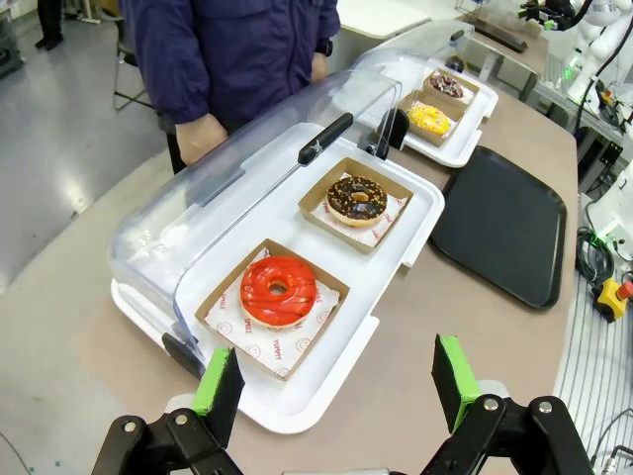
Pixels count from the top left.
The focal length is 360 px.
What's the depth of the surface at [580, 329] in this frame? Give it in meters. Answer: Around 0.65 m.
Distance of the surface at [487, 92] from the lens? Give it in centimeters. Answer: Somewhere near 85 cm.
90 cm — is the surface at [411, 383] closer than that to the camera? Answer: Yes
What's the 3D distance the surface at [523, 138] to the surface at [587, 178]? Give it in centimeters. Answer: The distance is about 109 cm.
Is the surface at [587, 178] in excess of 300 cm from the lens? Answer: No
